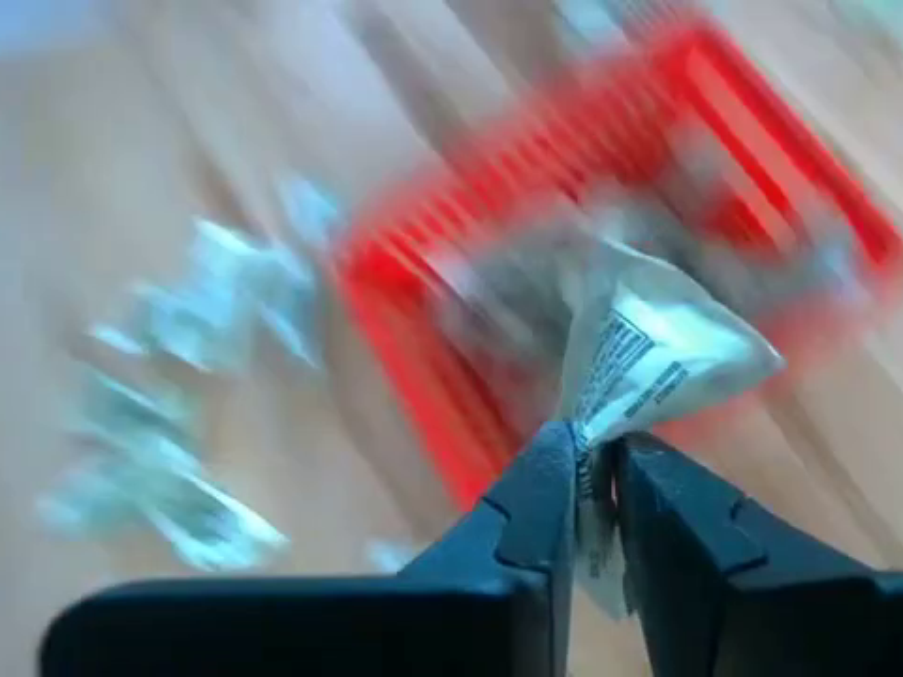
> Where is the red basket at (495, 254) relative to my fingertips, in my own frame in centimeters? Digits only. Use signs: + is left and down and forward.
2.8, -0.5, 13.3
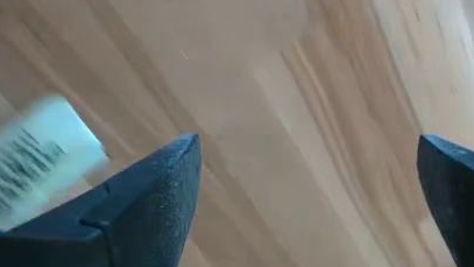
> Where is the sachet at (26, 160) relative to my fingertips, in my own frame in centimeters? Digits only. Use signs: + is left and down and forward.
10.7, 2.2, 2.8
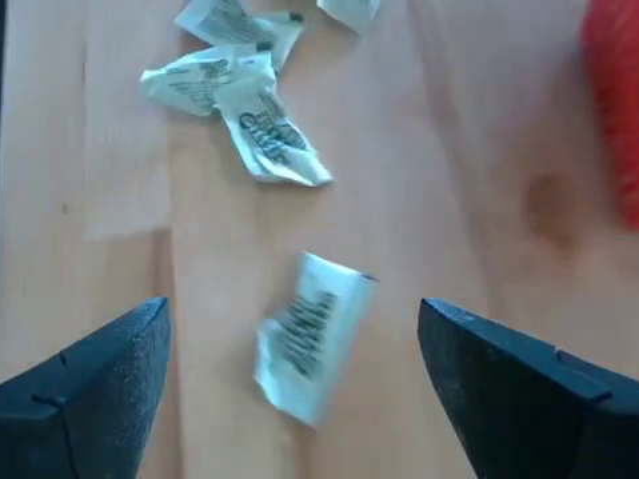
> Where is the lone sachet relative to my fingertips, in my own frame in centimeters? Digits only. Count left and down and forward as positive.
-1.0, 3.6, 4.6
